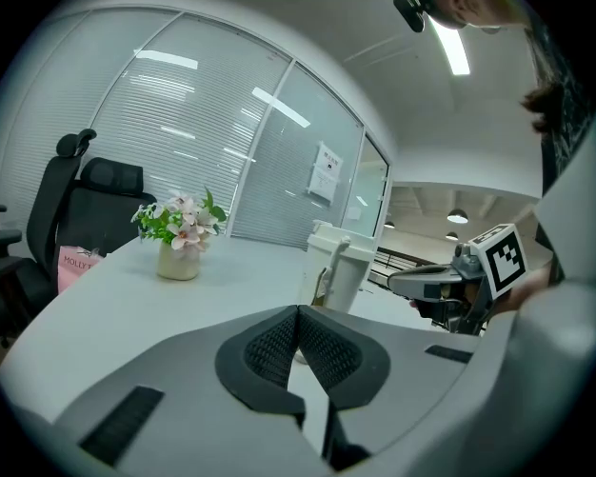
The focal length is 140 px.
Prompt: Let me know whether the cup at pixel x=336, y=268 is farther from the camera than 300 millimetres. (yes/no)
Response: no

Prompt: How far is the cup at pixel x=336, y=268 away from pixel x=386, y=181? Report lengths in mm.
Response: about 2633 millimetres

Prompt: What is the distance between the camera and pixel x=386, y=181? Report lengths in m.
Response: about 2.115 metres

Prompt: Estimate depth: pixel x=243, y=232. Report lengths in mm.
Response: about 973 millimetres

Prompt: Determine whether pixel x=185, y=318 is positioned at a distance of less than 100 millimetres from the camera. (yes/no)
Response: no

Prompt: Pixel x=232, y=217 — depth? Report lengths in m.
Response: about 0.883 metres

